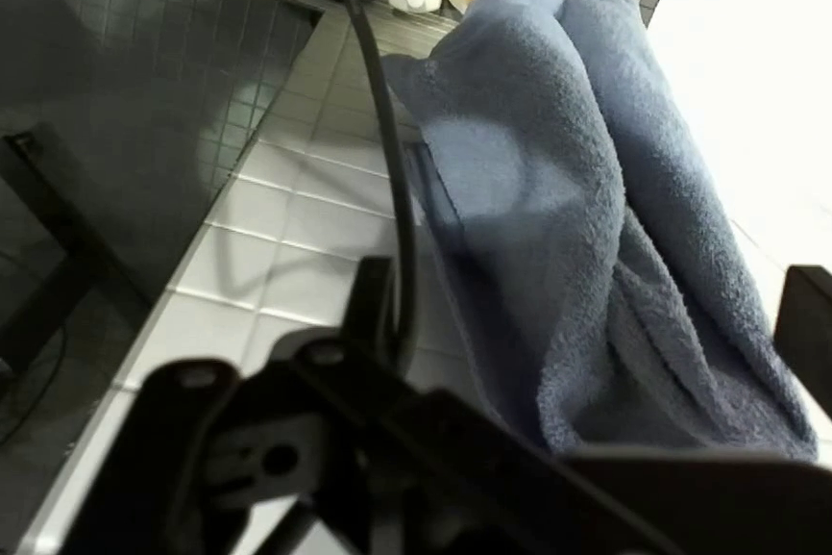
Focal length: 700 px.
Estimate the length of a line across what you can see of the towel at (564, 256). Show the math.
Actual size ≈ 14.8 cm
Opposite edges: (459, 300), (715, 195)
Size in the image = √((715 - 459)² + (300 - 195)²) = 277 px
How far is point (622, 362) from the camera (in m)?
0.292
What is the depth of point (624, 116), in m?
0.457
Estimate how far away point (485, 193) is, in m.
0.406
